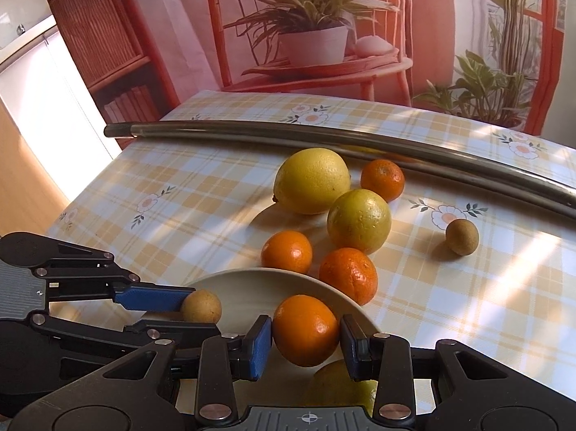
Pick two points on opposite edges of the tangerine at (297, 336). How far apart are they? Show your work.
Physical size ≈ 3.0 cm
Edge pixels: (281, 353), (327, 307)
Size in the image = sqrt((327 - 281)^2 + (353 - 307)^2) = 65 px
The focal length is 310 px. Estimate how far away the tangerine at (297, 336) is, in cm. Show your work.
Depth = focal length * physical size / size in the image = 310 * 3.0 / 65 = 14.3 cm
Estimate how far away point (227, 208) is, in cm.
28.6
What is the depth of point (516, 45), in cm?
48.7
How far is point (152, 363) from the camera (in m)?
0.07
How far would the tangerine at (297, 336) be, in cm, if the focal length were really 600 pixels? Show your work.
Depth = focal length * physical size / size in the image = 600 * 3.0 / 65 = 27.7 cm
